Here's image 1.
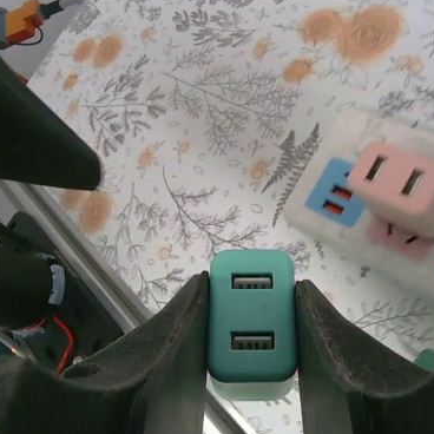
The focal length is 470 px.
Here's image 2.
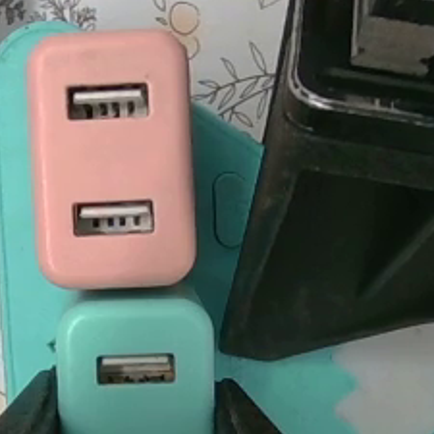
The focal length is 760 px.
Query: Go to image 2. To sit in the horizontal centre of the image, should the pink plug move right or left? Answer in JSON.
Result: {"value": "right"}
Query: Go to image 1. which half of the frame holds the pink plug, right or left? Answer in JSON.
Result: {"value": "right"}
